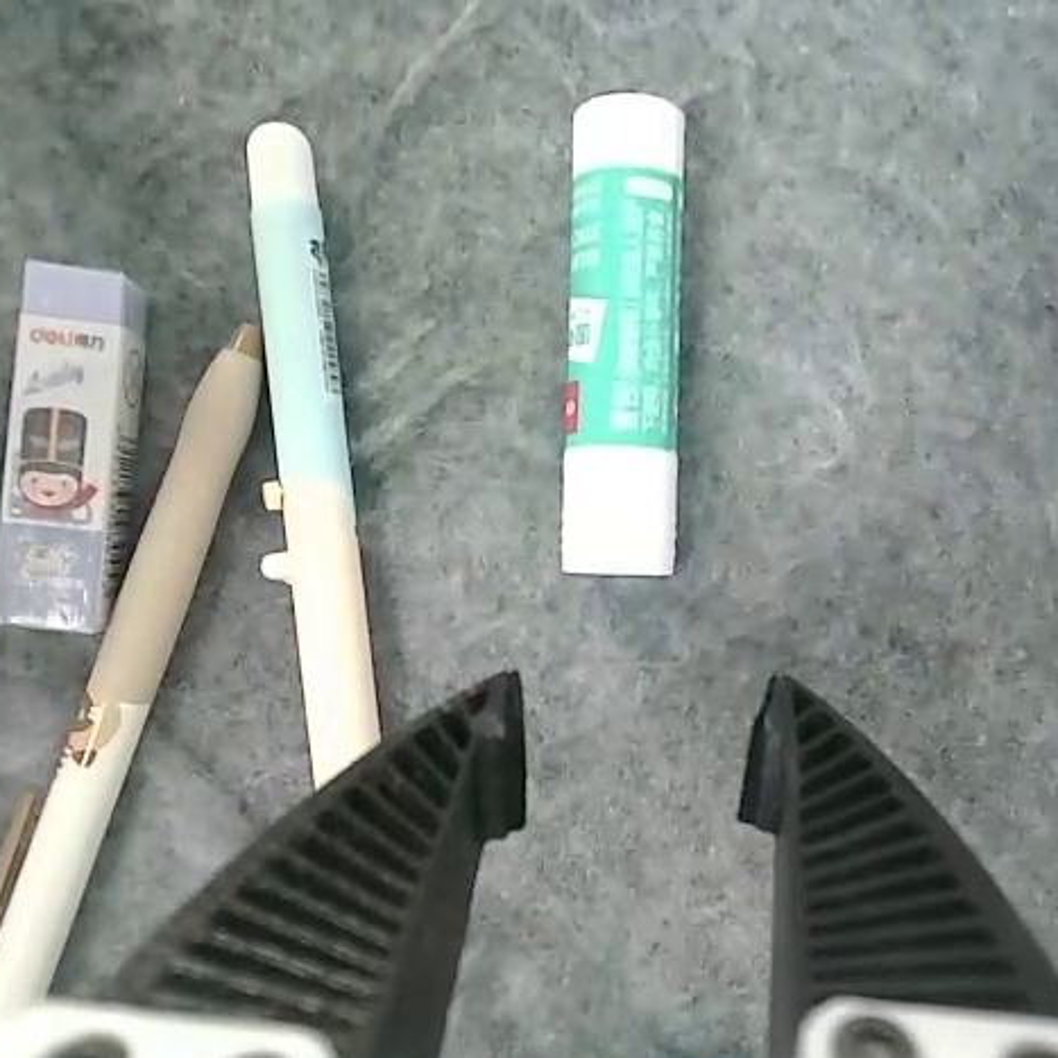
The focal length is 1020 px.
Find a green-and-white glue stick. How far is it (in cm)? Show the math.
Position in the image: (624, 334)
Edges: (617, 576), (631, 94)
Span in the image = √((631 - 617)² + (576 - 94)²) = 482 px
Physical span ≈ 8.5 cm
Distance from the camera = focal length × physical span / span in the image = 1020 × 8.5 / 482 = 18.0 cm
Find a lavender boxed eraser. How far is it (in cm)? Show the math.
Position in the image: (69, 440)
Edges: (52, 631), (89, 268)
Span in the image = √((89 - 52)² + (631 - 268)²) = 365 px
Physical span ≈ 6.1 cm
Distance from the camera = focal length × physical span / span in the image = 1020 × 6.1 / 365 = 17.0 cm
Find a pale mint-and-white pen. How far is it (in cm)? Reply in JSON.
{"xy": [311, 431], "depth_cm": 17.9}
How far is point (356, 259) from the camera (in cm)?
18.8
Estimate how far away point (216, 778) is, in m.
0.184
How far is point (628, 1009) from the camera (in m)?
0.188
